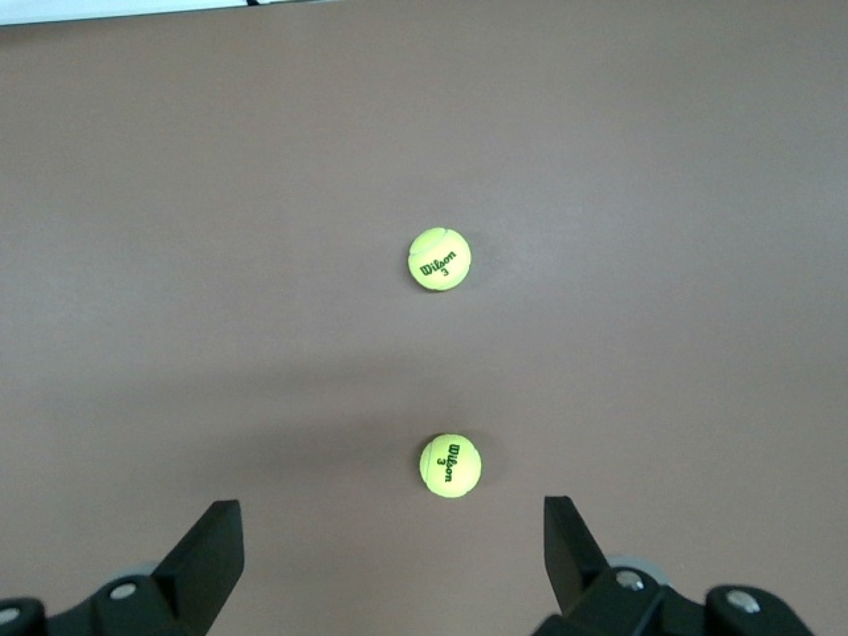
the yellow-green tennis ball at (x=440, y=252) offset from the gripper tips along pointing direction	38.6 cm.
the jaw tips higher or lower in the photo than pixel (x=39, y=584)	Higher.
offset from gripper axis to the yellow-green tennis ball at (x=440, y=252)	Right by 2.8 cm / up by 8.6 cm.
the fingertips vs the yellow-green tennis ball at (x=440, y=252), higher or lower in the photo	Lower.
